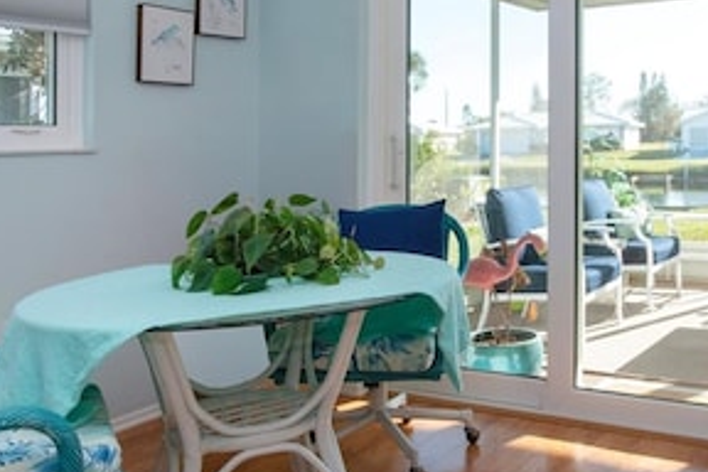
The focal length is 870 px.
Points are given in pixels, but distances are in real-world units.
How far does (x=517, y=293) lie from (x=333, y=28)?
4.72ft

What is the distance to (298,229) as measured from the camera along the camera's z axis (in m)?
2.29

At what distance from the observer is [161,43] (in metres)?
3.55

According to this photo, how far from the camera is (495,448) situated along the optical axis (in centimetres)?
322

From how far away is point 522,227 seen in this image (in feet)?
11.8

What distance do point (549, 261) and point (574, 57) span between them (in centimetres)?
81

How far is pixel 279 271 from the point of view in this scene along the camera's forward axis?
224 centimetres

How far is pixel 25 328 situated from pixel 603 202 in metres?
2.30

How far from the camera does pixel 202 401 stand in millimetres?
2470

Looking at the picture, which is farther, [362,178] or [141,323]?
[362,178]

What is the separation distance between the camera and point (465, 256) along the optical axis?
333 cm

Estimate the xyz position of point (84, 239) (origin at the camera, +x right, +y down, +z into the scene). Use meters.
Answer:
(-1.04, 0.01, 3.34)

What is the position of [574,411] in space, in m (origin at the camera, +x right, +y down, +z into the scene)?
(0.86, 0.68, 3.49)

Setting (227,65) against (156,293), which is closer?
(156,293)

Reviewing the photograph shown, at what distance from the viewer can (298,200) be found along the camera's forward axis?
8.12ft

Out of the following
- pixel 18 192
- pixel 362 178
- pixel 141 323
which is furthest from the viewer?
pixel 362 178

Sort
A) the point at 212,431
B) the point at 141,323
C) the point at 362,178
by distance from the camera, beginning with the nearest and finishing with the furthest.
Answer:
the point at 141,323
the point at 212,431
the point at 362,178

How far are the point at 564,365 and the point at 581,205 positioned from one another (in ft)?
2.08

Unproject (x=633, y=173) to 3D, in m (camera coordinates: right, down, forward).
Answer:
(1.07, -0.25, 3.35)

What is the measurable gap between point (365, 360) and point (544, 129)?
127 cm

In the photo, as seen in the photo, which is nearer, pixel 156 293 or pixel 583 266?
pixel 156 293

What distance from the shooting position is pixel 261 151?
13.6 feet

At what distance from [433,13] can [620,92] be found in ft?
3.06
